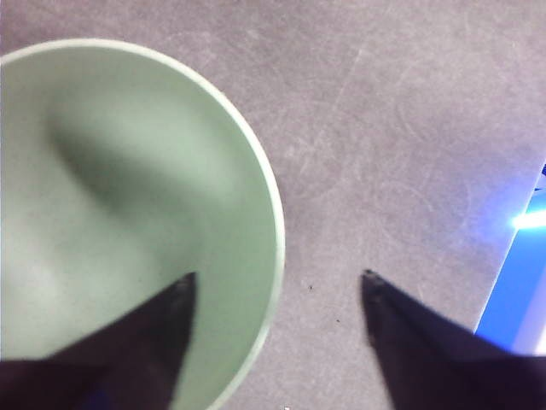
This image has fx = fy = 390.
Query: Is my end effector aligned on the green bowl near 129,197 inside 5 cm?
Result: No
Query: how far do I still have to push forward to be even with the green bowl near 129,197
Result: 10.9 cm
